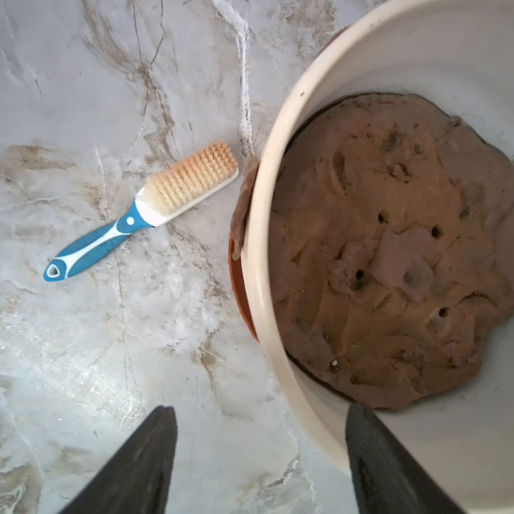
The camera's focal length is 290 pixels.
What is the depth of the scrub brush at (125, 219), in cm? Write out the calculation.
True span ≈ 18.5 cm
Edge pixels: (45, 269), (232, 154)
Span in pixels = √((232 − 45)² + (269 − 154)²) = 220 px
Distance = focal length × true span ÷ span in pixels = 290 × 18.5 ÷ 220 = 24.4 cm
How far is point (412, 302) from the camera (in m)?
0.179
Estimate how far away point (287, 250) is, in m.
0.162
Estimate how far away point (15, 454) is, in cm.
25.5
